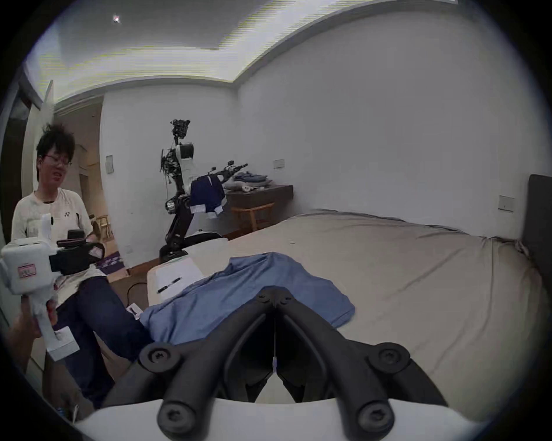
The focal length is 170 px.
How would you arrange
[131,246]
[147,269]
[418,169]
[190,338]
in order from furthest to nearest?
[147,269] > [131,246] > [418,169] > [190,338]

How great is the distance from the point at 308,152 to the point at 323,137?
22.3 centimetres

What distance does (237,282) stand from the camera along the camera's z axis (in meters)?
0.601

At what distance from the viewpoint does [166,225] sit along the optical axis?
174.9cm

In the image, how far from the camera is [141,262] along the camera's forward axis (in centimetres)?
157.9

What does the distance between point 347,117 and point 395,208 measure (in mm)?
816

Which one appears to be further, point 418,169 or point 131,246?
point 131,246

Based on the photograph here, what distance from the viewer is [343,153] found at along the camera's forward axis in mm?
1252

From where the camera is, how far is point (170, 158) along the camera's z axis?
1190 mm

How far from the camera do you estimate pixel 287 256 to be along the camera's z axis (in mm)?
775

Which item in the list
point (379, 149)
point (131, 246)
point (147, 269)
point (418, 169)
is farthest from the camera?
point (147, 269)

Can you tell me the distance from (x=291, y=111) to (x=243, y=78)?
3.587 feet

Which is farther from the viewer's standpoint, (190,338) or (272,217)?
(272,217)

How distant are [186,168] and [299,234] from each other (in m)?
0.990

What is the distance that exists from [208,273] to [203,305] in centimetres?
21.7

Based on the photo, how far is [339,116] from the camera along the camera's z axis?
3.823ft

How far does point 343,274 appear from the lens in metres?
0.583

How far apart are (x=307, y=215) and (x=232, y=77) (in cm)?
221.4

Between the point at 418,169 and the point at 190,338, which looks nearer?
the point at 190,338

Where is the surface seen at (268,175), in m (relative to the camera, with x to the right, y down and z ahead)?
(-0.092, -0.559, 2.009)

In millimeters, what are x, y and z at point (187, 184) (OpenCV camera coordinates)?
(-687, -284, 1162)

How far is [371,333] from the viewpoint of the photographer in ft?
1.029

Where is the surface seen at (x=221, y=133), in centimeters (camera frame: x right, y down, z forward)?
(-75.5, -120.0, 201.6)
